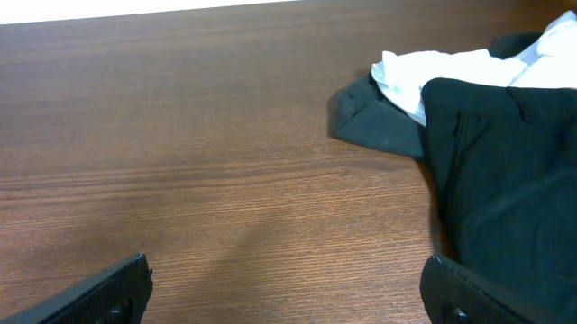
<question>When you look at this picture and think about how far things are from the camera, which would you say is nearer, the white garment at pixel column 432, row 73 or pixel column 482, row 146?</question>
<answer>Closer: pixel column 482, row 146</answer>
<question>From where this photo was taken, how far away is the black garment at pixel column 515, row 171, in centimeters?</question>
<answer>Looks like 23.7 cm.</answer>
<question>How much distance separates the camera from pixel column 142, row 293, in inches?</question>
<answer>3.6 in or so.</answer>
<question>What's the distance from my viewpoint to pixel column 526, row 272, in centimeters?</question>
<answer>Estimated at 19.3 cm.</answer>
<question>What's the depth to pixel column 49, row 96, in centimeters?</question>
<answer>I'd estimate 37.6 cm.</answer>
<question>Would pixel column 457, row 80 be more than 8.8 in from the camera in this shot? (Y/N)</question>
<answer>Y</answer>
